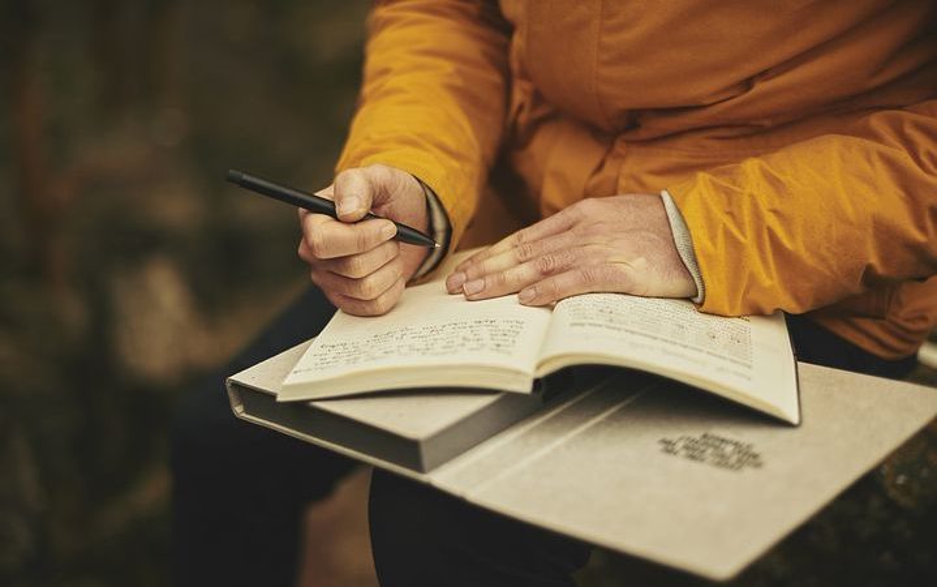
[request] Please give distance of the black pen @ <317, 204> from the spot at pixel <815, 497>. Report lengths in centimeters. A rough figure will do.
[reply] 34 cm or so.
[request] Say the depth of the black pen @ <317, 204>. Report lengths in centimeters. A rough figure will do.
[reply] Its depth is about 75 cm.
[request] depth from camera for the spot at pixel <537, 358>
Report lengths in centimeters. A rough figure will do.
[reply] Depth: 65 cm.
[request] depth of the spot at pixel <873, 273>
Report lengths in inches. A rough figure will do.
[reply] 29 in or so.
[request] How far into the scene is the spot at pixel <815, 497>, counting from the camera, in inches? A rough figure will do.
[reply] Maybe 23 in.
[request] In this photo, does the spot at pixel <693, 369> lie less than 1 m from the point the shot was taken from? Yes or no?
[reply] Yes
